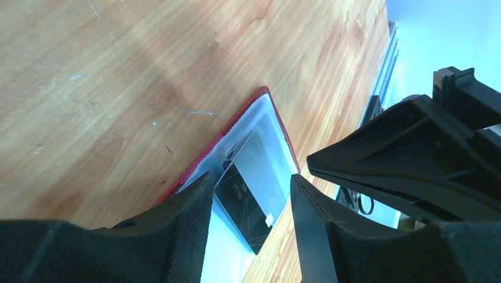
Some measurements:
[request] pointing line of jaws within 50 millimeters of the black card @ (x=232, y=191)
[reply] Yes
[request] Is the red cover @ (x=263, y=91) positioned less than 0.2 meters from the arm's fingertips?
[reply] Yes
